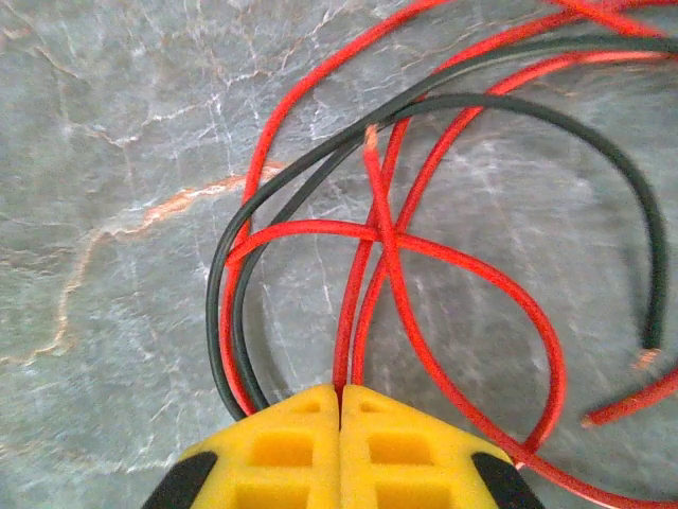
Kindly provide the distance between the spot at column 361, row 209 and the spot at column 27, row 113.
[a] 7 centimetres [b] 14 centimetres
[b] 14 centimetres
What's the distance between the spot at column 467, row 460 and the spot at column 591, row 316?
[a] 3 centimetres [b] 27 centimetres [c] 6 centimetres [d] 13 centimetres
[c] 6 centimetres
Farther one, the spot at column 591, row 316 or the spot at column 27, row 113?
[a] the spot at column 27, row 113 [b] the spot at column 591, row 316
[a] the spot at column 27, row 113
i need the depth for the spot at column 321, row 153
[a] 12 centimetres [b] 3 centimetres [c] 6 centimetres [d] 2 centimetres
[a] 12 centimetres
